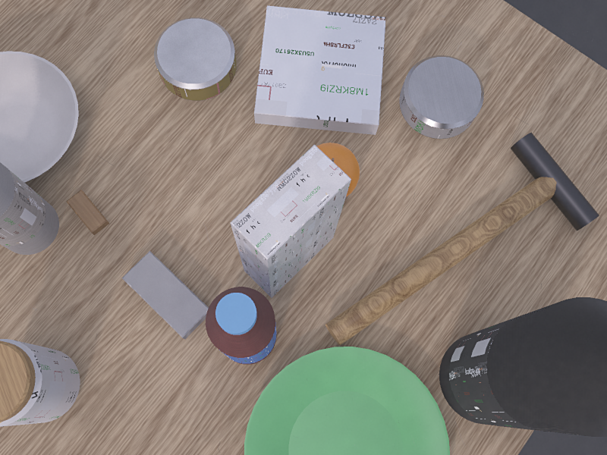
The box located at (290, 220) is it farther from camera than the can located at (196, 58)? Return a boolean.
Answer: False
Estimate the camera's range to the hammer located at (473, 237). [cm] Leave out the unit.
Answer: 65.3
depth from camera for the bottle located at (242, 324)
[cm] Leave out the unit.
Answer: 47.9
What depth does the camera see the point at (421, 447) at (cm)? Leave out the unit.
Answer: 61.4
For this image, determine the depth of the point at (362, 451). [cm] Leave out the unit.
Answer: 61.8
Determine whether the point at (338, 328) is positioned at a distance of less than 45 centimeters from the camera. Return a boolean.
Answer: False
